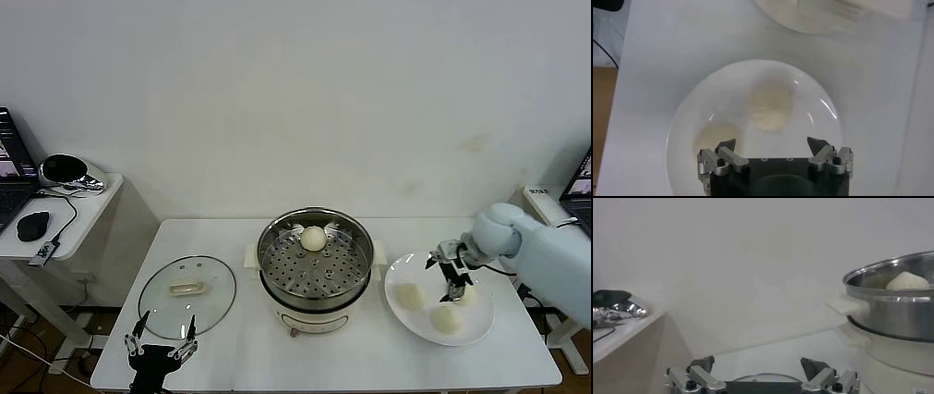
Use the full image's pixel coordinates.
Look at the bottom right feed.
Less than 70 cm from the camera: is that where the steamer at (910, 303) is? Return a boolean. true
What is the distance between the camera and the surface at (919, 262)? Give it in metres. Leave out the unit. 0.494
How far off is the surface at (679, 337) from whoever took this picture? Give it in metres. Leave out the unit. 0.748
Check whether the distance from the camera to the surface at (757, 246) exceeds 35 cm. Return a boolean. true
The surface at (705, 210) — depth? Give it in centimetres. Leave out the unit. 66.9
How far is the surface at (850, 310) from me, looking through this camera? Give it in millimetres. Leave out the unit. 358
